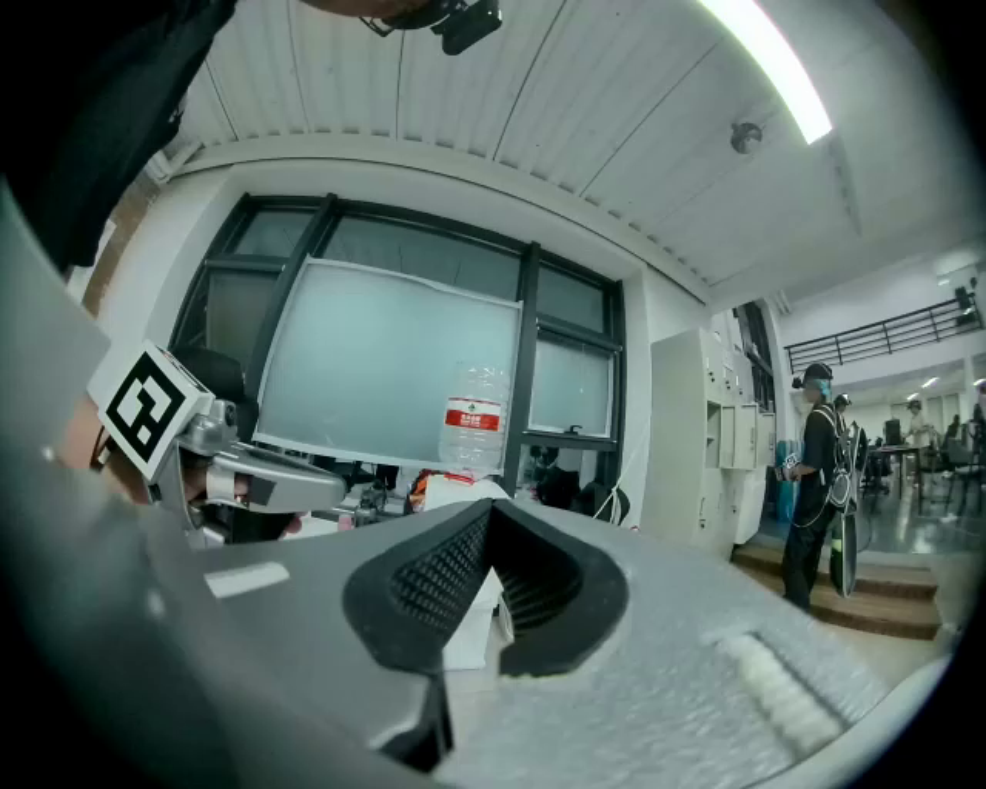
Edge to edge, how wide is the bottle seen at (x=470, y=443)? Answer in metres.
about 0.211 m

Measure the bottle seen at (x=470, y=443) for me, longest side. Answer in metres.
about 0.369 m

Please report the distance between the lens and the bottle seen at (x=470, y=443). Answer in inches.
about 30.4 in

